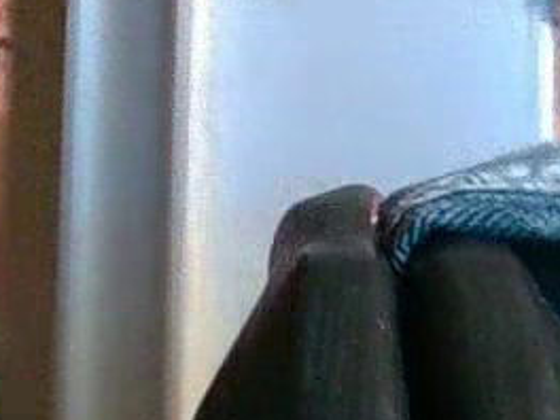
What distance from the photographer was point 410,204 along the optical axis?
0.256 feet

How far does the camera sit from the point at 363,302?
0.07 meters

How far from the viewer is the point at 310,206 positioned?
0.09 m

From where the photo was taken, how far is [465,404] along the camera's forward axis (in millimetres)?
63

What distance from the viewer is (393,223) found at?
7.7 cm

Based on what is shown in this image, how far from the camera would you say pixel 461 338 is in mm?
67

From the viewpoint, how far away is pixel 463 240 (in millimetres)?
75

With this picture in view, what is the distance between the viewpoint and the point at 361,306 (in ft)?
0.22
